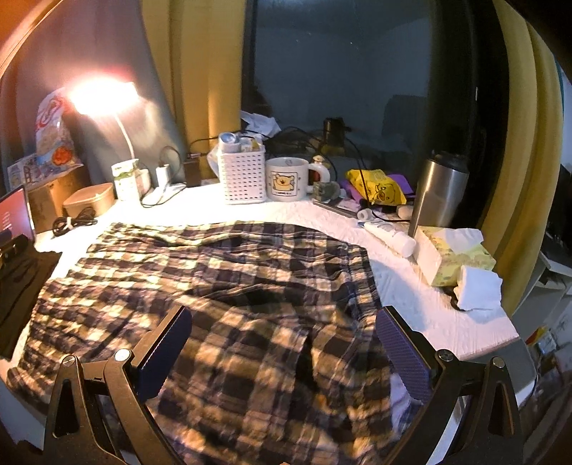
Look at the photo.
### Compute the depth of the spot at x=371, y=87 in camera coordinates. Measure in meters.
roughly 0.497 meters

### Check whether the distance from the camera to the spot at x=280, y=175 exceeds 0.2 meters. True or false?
true

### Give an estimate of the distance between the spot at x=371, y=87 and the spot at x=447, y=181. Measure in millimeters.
roughly 447 millimeters

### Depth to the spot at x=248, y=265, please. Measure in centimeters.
roughly 27.4 centimeters

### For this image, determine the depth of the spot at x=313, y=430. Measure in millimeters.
roughly 101 millimeters

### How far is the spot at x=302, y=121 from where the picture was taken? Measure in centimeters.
roughly 52.3 centimeters

